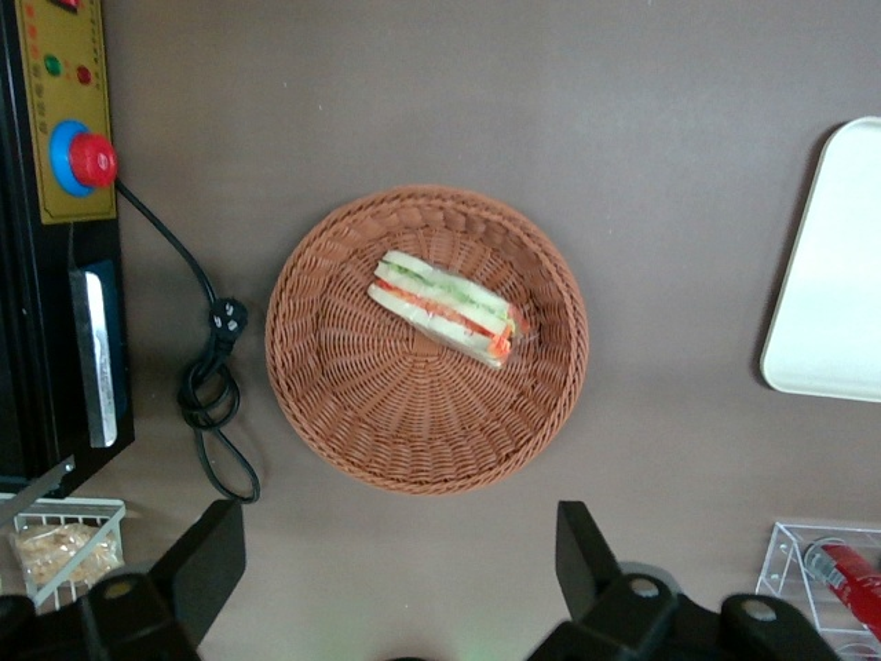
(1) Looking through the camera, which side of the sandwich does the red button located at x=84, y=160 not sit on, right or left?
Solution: right
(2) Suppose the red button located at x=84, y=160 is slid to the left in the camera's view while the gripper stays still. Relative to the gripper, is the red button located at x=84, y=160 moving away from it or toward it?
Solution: away from it
